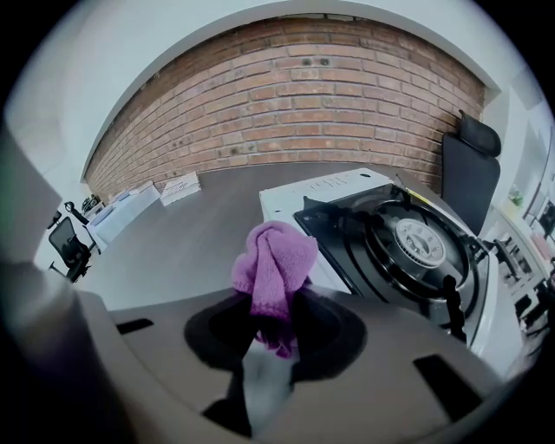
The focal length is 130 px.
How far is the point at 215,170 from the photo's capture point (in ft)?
2.309

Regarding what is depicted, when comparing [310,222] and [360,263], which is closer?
[360,263]

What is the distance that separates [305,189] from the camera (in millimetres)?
199

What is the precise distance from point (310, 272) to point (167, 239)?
35.1cm

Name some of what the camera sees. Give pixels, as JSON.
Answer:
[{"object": "burner", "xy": [421, 238]}]

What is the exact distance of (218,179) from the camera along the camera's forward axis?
55.8 centimetres

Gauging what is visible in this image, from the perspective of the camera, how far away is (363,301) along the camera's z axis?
0.187 feet

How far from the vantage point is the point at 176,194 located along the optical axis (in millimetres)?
451

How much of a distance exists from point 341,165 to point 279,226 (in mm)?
563

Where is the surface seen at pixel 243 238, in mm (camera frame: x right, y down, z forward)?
(-66, 38, 253)

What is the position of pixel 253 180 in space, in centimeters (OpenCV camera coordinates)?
(-8.6, -14.5, 48.3)

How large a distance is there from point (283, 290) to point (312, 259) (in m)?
0.030

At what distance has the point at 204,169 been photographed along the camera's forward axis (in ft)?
2.339

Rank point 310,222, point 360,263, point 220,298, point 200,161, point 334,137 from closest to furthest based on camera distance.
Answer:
1. point 220,298
2. point 360,263
3. point 310,222
4. point 334,137
5. point 200,161

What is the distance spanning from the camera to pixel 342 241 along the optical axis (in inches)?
4.52

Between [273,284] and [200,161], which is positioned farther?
[200,161]

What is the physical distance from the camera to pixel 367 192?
0.177m

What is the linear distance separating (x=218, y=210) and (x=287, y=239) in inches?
11.86
